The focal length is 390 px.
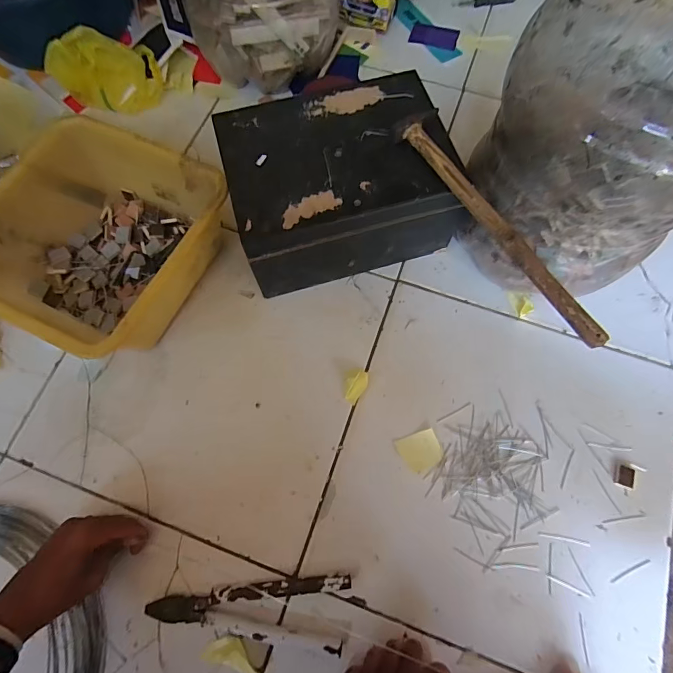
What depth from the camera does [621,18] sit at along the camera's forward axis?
0.27 meters

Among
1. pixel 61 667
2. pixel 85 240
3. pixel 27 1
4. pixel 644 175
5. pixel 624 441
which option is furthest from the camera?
pixel 27 1

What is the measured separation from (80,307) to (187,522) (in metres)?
0.32

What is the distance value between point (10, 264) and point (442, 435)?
0.60 m

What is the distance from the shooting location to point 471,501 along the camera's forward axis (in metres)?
0.47

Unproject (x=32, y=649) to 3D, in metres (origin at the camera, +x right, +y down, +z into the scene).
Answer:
(-0.321, 0.331, 0.416)

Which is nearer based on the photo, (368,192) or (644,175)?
(644,175)

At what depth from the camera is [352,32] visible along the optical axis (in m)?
0.71

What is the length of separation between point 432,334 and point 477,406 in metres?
0.11

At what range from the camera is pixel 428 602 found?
1.436 ft

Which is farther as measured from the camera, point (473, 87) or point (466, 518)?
point (473, 87)

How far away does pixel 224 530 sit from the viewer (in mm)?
465

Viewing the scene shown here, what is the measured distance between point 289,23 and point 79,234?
0.43 m

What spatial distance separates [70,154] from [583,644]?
0.84 m

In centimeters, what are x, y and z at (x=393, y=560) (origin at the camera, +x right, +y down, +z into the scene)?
(6.5, 25.7, 45.2)

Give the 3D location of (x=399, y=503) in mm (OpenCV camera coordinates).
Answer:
(75, 199, 469)

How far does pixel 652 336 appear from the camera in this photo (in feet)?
1.75

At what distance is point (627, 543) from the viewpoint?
0.45 metres

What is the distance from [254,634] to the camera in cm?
42.0

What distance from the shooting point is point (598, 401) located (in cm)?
50.9

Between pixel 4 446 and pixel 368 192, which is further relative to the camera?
pixel 4 446

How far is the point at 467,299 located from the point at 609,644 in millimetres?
419

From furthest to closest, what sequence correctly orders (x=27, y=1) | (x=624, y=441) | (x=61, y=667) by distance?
(x=27, y=1) → (x=624, y=441) → (x=61, y=667)
